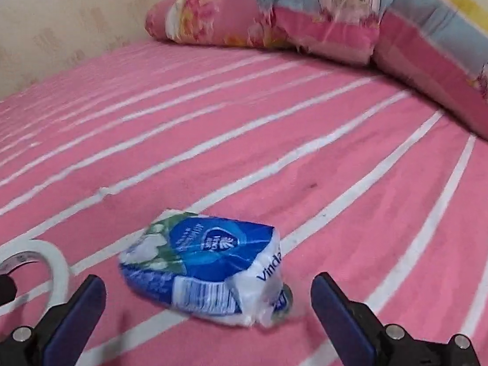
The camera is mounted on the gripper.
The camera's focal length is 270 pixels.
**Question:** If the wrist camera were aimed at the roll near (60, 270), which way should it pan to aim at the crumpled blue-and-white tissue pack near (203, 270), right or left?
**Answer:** right

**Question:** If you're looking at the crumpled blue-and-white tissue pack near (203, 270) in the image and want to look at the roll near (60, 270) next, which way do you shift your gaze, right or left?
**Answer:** left

